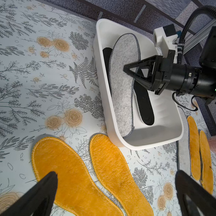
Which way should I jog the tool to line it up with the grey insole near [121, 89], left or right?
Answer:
Right
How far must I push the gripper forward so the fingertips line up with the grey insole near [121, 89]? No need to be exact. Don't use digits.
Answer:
Twenty-three centimetres
